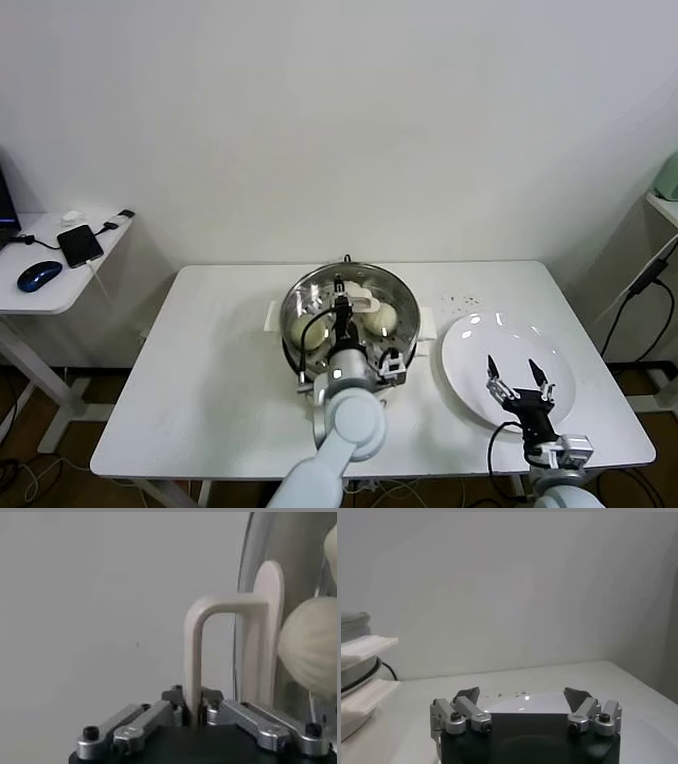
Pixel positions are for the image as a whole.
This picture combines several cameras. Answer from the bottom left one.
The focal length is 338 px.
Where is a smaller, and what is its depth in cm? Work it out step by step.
Location: (320, 645)
Opposite edges: (320, 597), (320, 695)
Apparent size = 695 − 597 = 98 px
Real size ≈ 7.7 cm
Distance from the camera = focal length × real size / apparent size = 338 × 7.7 / 98 = 26.6 cm
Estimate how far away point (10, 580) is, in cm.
51.5
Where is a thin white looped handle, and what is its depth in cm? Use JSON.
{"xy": [224, 648], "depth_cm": 55.4}
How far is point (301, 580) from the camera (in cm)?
29.3
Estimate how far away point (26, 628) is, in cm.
52.9
